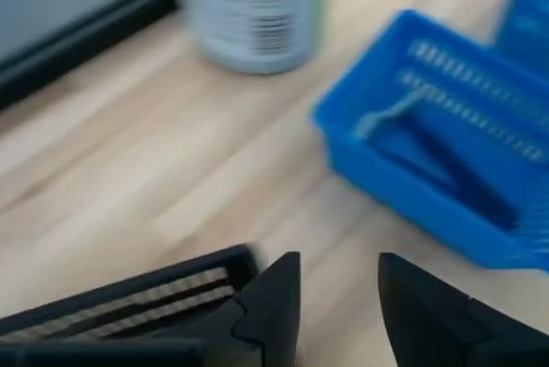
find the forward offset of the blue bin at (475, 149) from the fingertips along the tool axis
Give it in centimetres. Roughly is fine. About 17 centimetres.
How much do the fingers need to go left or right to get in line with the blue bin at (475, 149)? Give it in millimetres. I'd say 110 millimetres to the right.
